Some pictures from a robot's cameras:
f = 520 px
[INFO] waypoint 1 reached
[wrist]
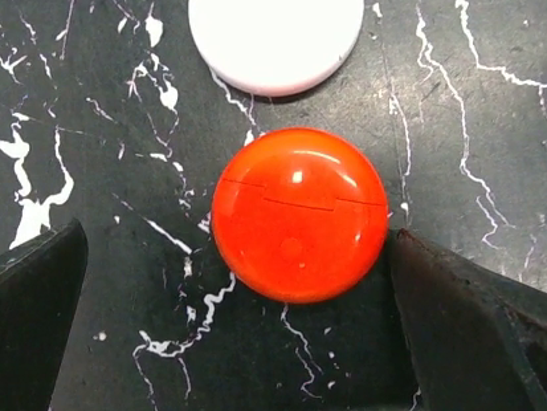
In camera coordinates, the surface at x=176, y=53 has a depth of 16.1 cm.
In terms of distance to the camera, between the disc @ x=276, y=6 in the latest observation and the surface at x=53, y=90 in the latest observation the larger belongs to the surface at x=53, y=90 in the latest observation.
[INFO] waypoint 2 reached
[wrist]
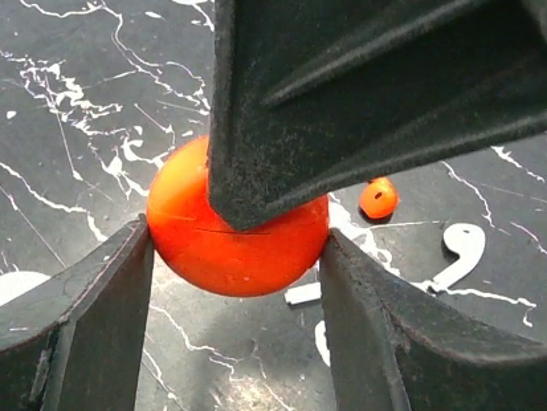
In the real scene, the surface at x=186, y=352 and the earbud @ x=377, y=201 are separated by 10.5 cm, point to point.
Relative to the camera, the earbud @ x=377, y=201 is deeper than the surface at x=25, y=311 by 15.0 cm.
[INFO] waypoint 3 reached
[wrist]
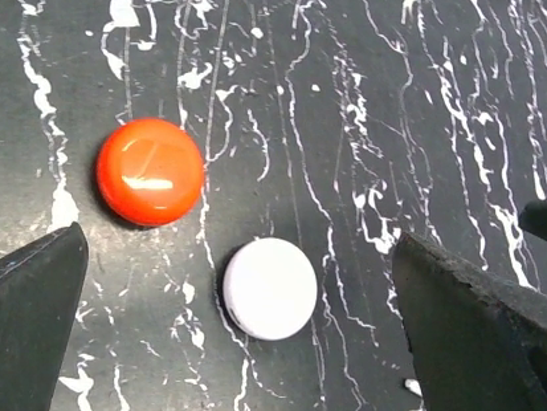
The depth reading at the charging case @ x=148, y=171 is 22.5 cm.
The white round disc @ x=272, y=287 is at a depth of 25.7 cm.
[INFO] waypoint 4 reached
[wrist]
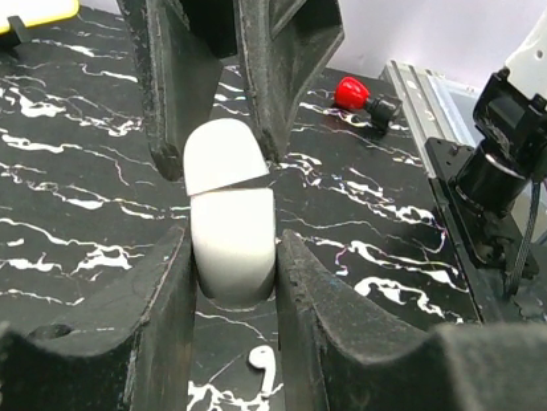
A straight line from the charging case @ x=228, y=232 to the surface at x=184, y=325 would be 2.3 cm long.
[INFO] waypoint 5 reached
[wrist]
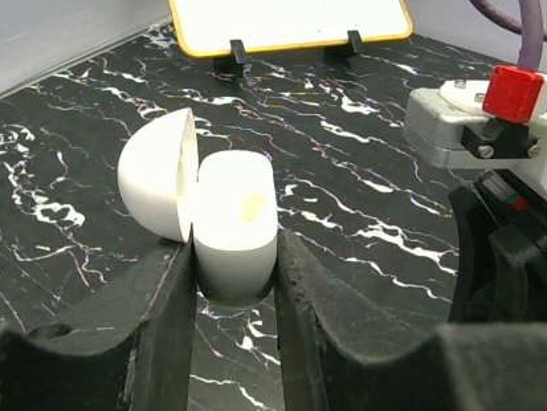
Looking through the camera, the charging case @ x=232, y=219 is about 12.4 cm away.
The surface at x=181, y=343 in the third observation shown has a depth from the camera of 24.4 cm.
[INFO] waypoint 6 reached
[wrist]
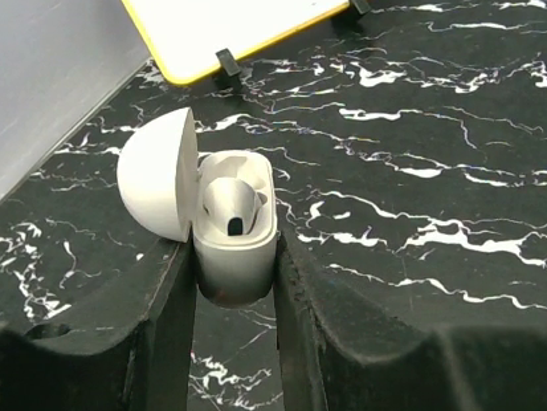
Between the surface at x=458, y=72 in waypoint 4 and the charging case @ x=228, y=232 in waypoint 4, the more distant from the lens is the surface at x=458, y=72 in waypoint 4.
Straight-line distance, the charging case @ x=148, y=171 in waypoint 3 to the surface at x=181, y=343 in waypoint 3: 8.2 cm.
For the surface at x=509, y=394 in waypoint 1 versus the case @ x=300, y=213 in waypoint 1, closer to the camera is the surface at x=509, y=394 in waypoint 1.
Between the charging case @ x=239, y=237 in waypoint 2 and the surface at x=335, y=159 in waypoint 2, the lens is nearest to the surface at x=335, y=159 in waypoint 2.
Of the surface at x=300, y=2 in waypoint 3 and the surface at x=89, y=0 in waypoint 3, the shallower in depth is the surface at x=89, y=0 in waypoint 3.
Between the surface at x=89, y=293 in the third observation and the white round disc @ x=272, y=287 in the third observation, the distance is 8.6 cm.
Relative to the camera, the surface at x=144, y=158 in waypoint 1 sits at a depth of 16.5 cm.
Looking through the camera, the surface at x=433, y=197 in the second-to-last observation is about 44.9 cm away.
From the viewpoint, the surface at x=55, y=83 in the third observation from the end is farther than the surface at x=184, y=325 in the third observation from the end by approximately 39.3 cm.
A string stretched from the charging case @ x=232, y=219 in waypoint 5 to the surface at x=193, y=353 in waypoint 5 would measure 21.2 cm.
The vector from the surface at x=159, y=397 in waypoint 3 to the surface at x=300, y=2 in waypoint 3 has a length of 24.1 cm.
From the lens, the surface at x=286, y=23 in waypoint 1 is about 14.2 cm away.
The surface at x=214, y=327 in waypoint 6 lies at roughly 31.9 cm from the camera.
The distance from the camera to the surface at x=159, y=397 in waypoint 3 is 23.5 cm.
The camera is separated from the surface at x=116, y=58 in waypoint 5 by 58.4 cm.
